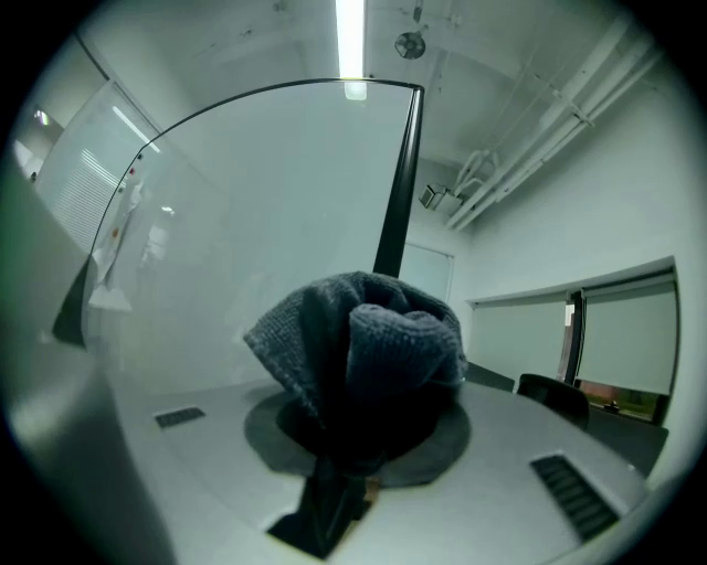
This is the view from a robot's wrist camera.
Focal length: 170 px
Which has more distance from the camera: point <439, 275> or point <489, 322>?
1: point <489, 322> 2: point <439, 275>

2

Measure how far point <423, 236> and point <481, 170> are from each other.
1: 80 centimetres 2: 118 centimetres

2

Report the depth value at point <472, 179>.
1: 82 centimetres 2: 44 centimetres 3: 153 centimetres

3

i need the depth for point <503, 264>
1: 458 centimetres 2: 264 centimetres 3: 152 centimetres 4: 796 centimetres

3

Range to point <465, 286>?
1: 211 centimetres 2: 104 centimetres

1

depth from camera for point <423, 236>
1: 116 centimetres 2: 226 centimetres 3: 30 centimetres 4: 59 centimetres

2

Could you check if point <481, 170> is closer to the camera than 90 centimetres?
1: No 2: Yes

1

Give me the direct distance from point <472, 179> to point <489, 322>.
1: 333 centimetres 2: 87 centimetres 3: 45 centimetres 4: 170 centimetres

4

